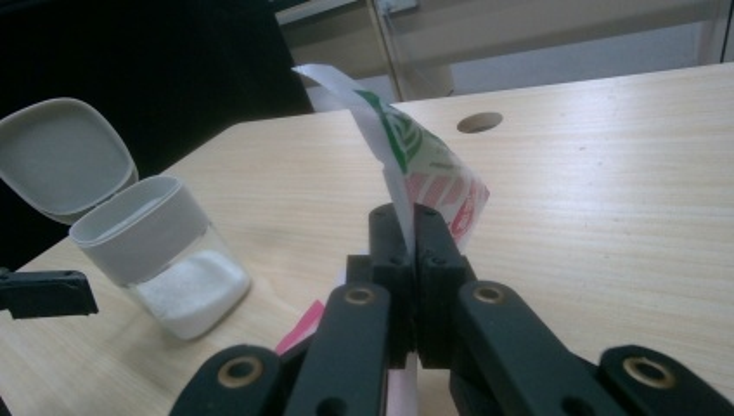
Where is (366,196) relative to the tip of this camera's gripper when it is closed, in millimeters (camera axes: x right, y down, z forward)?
(-9, -18, 257)

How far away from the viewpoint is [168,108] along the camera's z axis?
1.12 m

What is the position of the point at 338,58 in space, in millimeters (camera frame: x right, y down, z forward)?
(-137, -734, 1842)

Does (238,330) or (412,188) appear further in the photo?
(238,330)

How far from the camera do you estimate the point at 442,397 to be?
18.8 centimetres

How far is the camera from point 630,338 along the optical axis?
0.18 metres

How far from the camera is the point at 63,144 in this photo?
270mm

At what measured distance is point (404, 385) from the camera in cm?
7.9

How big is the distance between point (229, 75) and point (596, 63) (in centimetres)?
166.2

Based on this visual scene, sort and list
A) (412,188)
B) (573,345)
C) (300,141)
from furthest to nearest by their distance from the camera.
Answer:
(300,141) > (573,345) > (412,188)

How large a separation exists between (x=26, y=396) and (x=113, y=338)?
0.224 feet

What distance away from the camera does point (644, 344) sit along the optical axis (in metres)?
0.18

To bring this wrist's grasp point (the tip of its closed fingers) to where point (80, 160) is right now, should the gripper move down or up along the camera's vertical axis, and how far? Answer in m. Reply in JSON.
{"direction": "up", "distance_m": 0.042}

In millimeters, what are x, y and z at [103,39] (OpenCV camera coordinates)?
(-686, -440, 973)

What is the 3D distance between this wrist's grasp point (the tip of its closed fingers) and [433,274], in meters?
0.04

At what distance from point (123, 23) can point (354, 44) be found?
987mm

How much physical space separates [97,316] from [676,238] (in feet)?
1.53

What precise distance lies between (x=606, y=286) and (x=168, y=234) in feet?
0.88

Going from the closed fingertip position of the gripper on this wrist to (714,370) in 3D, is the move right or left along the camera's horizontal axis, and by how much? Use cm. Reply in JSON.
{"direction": "right", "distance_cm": 13.9}

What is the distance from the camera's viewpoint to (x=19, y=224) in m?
0.80

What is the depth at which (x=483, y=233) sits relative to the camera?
0.892 feet

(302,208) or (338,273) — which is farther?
(302,208)

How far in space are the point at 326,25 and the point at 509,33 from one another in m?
0.81

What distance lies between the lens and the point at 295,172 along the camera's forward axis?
1.550 ft

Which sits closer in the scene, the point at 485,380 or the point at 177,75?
the point at 485,380

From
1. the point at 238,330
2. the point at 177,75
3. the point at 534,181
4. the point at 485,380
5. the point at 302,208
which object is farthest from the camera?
the point at 177,75

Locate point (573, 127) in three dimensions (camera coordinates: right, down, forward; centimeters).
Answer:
(19.1, -7.4, 34.5)
